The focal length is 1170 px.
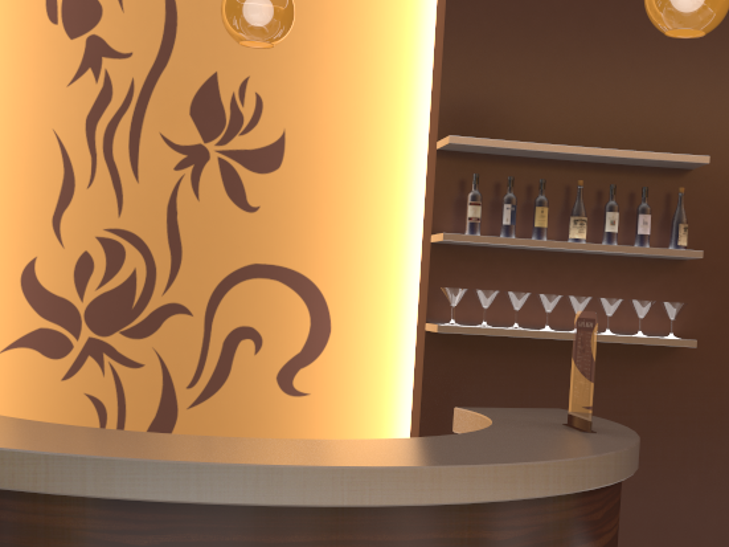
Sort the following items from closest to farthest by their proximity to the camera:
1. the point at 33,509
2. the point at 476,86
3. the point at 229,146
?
1. the point at 33,509
2. the point at 476,86
3. the point at 229,146

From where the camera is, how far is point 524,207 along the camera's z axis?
224 inches

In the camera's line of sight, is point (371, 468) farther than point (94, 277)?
No

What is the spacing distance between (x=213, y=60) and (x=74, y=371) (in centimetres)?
172

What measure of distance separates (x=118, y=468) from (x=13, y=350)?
3204 mm

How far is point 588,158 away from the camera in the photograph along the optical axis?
18.4 ft

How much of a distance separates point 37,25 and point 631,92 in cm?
291

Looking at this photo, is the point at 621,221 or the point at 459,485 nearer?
the point at 459,485

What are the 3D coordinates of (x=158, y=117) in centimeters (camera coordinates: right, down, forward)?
(-104, -78, 600)

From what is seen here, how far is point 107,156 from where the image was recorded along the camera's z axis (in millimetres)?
5923

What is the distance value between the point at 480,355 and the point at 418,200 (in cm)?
113

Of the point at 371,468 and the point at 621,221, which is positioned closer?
the point at 371,468

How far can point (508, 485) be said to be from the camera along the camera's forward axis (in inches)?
121

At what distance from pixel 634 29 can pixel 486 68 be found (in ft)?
2.50

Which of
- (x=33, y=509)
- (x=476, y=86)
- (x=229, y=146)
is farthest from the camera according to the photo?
(x=229, y=146)

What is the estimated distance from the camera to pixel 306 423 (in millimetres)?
6223

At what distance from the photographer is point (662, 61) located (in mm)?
5756

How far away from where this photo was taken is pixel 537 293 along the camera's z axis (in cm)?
570

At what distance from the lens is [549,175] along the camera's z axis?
571 centimetres

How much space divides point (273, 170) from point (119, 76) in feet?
2.93

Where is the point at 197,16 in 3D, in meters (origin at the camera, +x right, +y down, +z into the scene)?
(-0.84, -1.30, 6.06)

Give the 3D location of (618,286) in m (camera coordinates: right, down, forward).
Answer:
(1.25, 0.07, 5.73)

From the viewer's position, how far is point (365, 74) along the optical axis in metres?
6.33
